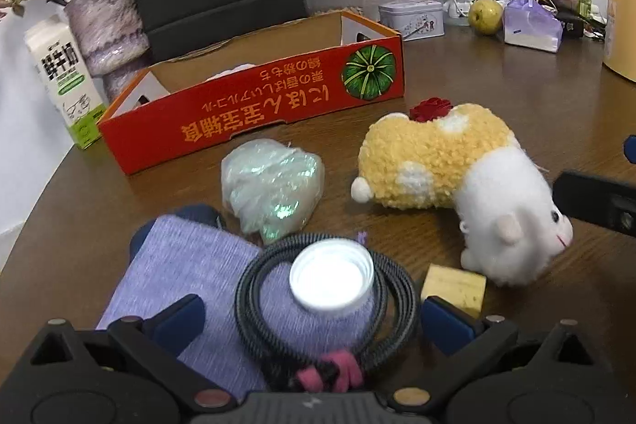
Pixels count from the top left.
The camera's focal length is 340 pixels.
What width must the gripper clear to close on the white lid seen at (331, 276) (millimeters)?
41 mm
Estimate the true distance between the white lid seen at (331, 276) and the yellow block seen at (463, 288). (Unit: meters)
0.066 m
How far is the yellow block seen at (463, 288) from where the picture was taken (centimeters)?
15.4 cm
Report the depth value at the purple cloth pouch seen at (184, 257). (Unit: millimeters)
178 mm
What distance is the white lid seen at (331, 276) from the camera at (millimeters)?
161 mm
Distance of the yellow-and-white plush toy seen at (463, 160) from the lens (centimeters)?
17.5 cm
